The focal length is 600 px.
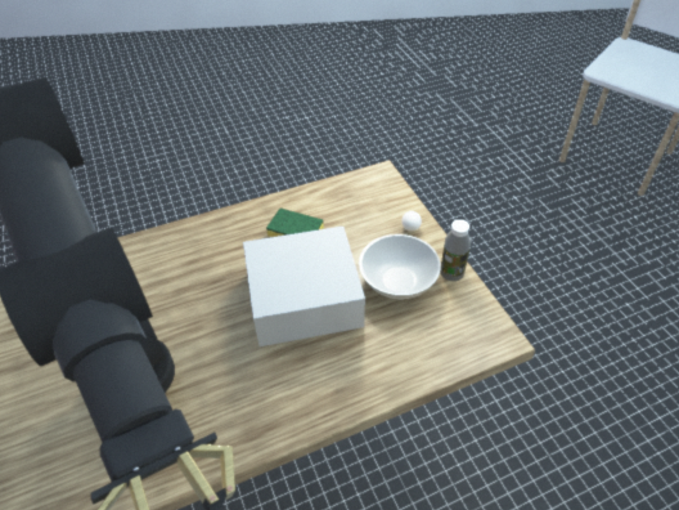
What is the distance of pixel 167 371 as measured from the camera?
0.975 meters

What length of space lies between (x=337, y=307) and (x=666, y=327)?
164.0 cm

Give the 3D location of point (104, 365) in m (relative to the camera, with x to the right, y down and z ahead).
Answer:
(-0.192, 0.090, 0.499)

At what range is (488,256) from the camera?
2.369 metres

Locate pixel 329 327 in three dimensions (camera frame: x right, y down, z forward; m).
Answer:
(-0.017, 0.127, 1.043)

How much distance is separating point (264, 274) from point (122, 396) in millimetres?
562

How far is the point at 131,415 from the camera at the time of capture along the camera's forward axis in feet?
1.576

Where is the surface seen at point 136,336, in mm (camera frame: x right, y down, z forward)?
(-177, 72, 532)

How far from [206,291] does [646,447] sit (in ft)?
4.867

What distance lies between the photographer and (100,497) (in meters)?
0.463

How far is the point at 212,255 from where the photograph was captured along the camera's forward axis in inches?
46.83

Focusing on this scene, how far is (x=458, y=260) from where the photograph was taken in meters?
1.088

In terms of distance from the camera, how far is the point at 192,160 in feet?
9.247

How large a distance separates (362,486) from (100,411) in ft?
4.655

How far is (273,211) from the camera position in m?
1.271

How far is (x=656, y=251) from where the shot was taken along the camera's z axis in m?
2.369

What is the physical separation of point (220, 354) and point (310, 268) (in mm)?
213
